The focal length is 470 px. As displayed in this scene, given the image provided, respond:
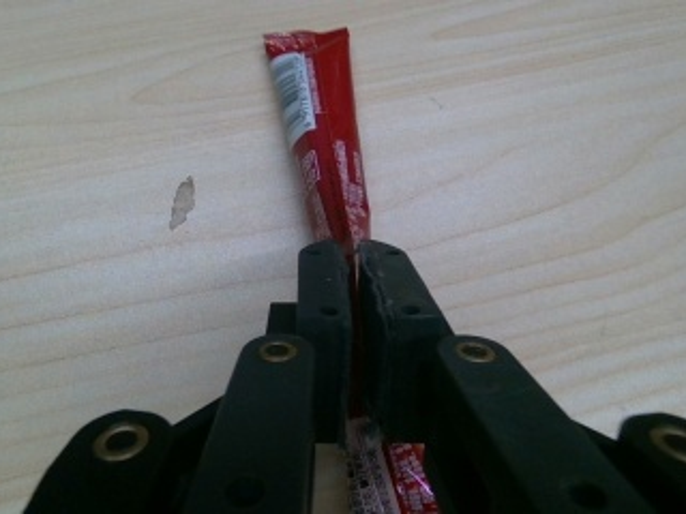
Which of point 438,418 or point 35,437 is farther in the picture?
point 35,437

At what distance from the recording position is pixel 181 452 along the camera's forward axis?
6.1 centimetres

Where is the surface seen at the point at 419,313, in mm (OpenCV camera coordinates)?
(13, 10, 81)

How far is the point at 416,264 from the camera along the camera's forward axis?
0.432ft

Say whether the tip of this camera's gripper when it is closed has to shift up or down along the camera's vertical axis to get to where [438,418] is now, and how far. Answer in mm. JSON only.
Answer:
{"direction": "down", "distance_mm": 18}

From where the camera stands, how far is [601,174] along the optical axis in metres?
0.15

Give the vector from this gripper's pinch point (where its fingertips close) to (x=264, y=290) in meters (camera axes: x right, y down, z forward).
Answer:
(-0.022, 0.001, 0.011)

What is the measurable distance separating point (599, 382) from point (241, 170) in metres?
0.11

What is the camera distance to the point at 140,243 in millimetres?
125

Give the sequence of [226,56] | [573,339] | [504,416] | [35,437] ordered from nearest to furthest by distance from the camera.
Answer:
[504,416]
[35,437]
[573,339]
[226,56]

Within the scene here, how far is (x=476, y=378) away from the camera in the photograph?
68 mm

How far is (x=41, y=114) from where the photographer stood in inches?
5.35

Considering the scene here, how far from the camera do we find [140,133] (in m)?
0.14

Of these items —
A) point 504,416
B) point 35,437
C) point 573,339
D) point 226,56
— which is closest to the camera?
point 504,416

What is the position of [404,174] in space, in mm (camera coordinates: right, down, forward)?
(18, -25, 141)

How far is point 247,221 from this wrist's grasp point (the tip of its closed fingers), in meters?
0.04

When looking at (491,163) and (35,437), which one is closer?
(35,437)

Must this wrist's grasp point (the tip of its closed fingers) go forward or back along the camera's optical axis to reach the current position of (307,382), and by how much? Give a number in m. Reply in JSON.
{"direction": "back", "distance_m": 0.048}

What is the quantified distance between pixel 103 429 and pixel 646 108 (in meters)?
0.18

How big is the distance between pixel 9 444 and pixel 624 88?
20.8 cm

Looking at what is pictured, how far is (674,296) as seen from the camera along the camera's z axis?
136 millimetres

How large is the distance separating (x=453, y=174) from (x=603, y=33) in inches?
3.24

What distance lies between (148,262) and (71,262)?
2.1 cm

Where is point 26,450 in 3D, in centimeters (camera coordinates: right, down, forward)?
(-7.6, 4.7, 10.5)

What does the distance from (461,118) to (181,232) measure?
9.3 cm

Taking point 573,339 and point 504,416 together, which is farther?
point 573,339

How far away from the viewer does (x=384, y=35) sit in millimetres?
158
